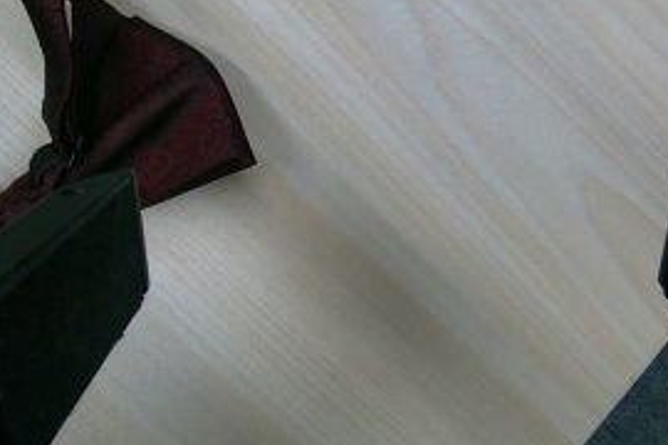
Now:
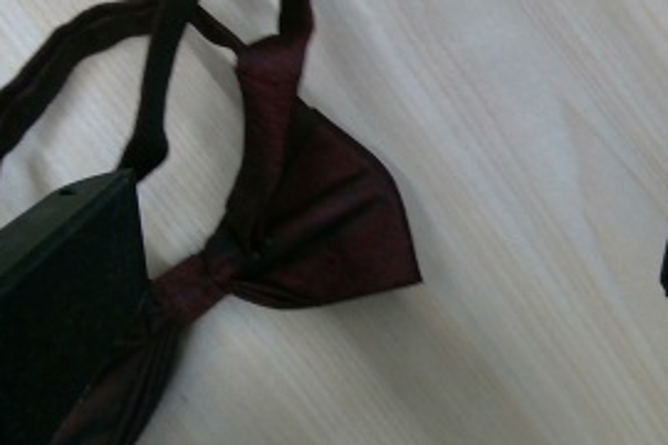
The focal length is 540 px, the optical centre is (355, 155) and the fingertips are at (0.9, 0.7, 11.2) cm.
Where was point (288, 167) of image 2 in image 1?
[98, 68]
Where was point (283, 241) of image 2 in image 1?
[109, 143]
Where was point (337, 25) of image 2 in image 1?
out of view
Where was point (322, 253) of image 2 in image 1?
[152, 151]
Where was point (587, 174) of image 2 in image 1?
[433, 42]
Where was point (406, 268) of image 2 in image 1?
[233, 147]
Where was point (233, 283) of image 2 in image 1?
[59, 190]
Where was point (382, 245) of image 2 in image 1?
[207, 131]
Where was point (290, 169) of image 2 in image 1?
[102, 70]
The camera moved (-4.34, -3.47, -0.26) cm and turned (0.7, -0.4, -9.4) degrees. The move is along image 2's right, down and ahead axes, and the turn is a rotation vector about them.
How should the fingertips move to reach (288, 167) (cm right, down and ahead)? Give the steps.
In image 1: (98, 68)
Lens distortion: small
With the camera's turn undone = (98, 68) rotated by (-0.7, 0.4, 9.4) degrees = (120, 35)
Shift in x = 120 − 288 = -168 px
Pixels from centre = 120 − 355 = -235 px
Depth = (focal length × move right − pixels from centre × move ahead) / shift = (540 × (-4.34) − (-235) × (-0.26)) / (-168) = (-2343.6 − 61.1) / (-168) = -2404.7 / (-168) = 14.3 cm
Right of the camera = (x − centre x) × depth / focal length = (288 − 355) × 14.3 / 540 = -1.8 cm
Down from the camera = (y − centre y) × depth / focal length = (167 − 155) × 14.3 / 540 = 0.3 cm
From the fingertips = (right, down, depth) − fingertips = (-1.8, 0.3, 14.3) − (0.9, 0.7, 11.2) = (-2.7, -0.4, 3.1) cm
Would closing now pinch that exact spot? no
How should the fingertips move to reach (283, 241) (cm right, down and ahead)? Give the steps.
In image 1: (109, 143)
Lens distortion: small
With the camera's turn undone = (109, 143) rotated by (-0.7, 0.4, 9.4) degrees = (118, 110)
Shift in x = 118 − 283 = -165 px
Pixels from centre = 118 − 355 = -237 px
Depth = (focal length × move right − pixels from centre × move ahead) / shift = (540 × (-4.34) − (-237) × (-0.26)) / (-165) = (-2343.6 − 61.62) / (-165) = -2405.22 / (-165) = 14.6 cm
Right of the camera = (x − centre x) × depth / focal length = (283 − 355) × 14.6 / 540 = -1.9 cm
Down from the camera = (y − centre y) × depth / focal length = (241 − 155) × 14.6 / 540 = 2.3 cm
From the fingertips = (right, down, depth) − fingertips = (-1.9, 2.3, 14.6) − (0.9, 0.7, 11.2) = (-2.8, 1.6, 3.4) cm
Would closing now pinch that exact spot? no
